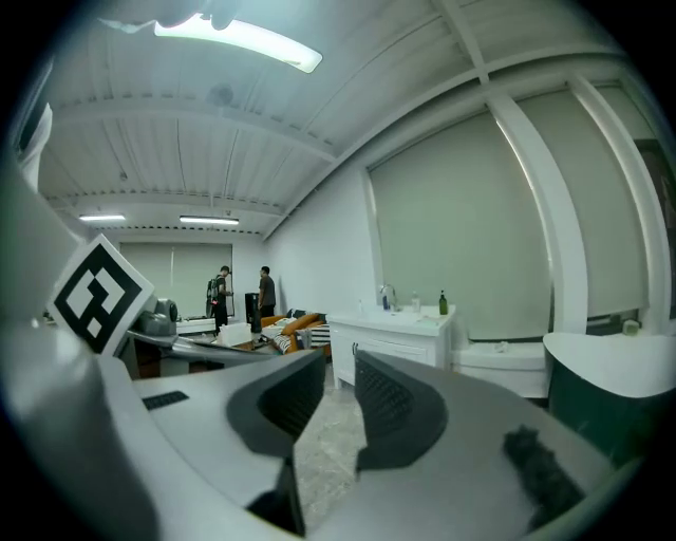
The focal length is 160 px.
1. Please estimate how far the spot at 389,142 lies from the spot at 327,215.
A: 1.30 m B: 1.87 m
A
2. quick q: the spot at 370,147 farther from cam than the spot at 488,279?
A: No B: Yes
B
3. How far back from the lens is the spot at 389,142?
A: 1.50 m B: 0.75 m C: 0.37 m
A
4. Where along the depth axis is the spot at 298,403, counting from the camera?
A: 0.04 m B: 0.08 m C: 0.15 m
B
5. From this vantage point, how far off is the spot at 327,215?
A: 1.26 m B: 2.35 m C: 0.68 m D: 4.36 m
B
